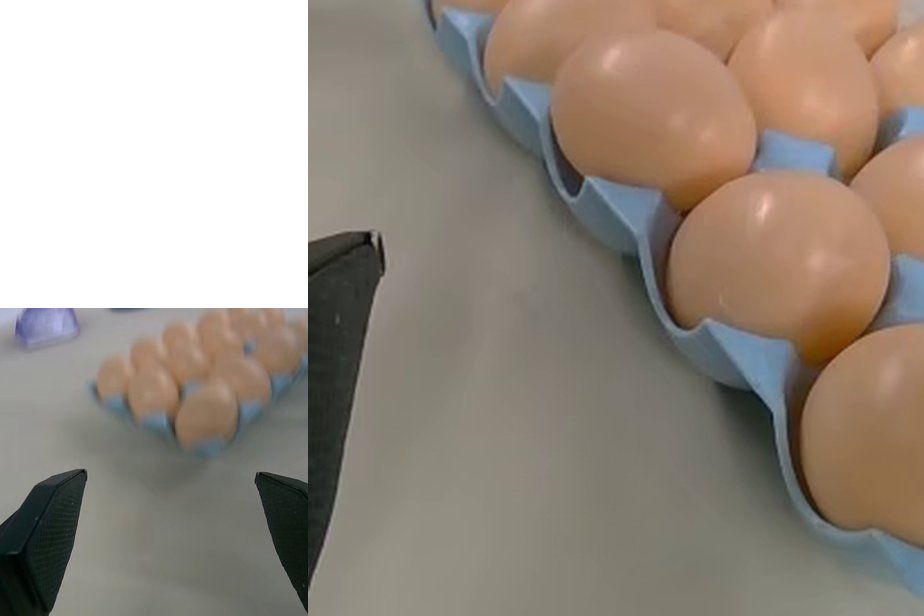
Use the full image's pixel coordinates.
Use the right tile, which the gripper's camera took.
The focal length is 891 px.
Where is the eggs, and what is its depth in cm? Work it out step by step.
Position in the image: (780, 264)
Edge pixels: (679, 226), (884, 292)
Size in the image = √((884 − 679)² + (292 − 226)²) = 215 px
Real size ≈ 4.4 cm
Depth = focal length × real size / size in the image = 891 × 4.4 / 215 = 18.2 cm
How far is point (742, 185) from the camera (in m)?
0.189
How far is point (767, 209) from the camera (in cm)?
18.2
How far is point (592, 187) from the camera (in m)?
0.205
